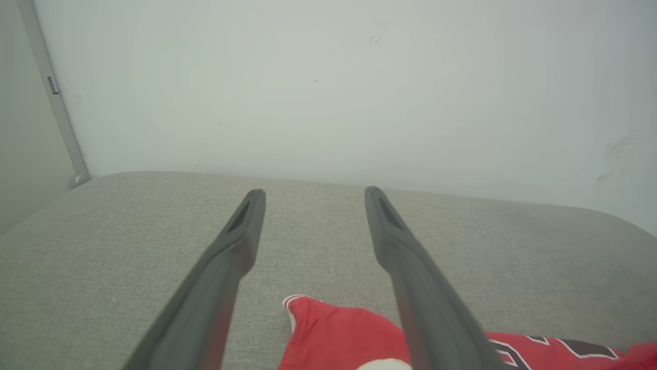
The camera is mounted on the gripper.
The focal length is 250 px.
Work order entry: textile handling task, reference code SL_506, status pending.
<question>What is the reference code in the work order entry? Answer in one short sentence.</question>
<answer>The reference code is SL_506.</answer>
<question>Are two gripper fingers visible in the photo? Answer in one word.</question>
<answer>Yes</answer>
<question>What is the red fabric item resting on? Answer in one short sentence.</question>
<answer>The red fabric item is resting on a grey surface.</answer>
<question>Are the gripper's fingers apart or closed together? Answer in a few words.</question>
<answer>Apart, with a gap between them.</answer>
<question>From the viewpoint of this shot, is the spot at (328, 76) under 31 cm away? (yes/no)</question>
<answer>No.</answer>
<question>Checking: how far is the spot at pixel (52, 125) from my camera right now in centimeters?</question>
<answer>52.4</answer>
